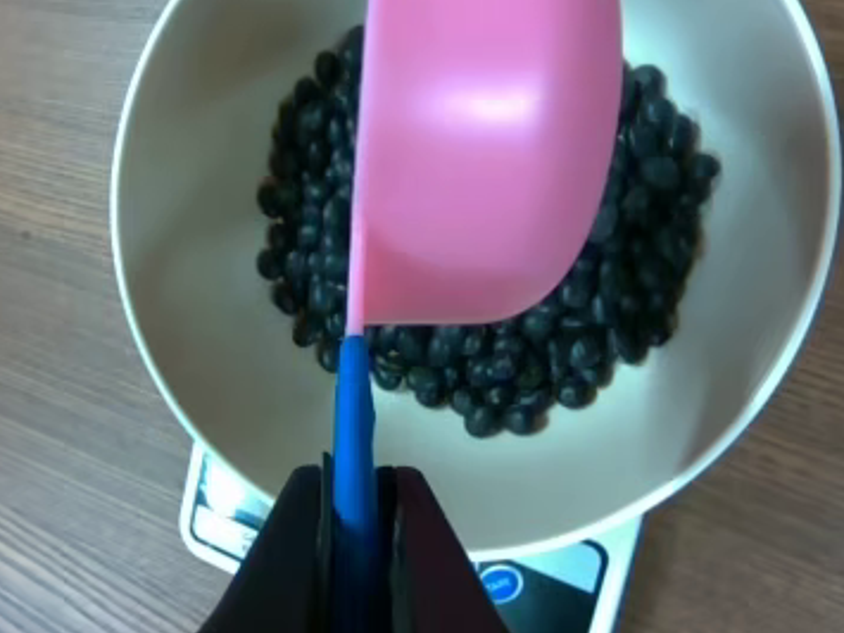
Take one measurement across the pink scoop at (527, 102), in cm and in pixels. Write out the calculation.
True size ≈ 3.4 cm
Edges: (363, 89), (617, 110)
Size in pixels = sqrt((617 - 363)^2 + (110 - 89)^2) = 255 px
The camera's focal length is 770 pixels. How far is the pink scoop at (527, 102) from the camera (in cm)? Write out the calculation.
Depth = focal length * true size / size in pixels = 770 * 3.4 / 255 = 10.3 cm
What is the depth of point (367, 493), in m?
0.08
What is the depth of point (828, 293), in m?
0.23
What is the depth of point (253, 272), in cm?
23.9
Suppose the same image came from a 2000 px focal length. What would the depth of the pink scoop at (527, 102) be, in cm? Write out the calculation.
Depth = focal length * true size / size in pixels = 2000 * 3.4 / 255 = 26.7 cm
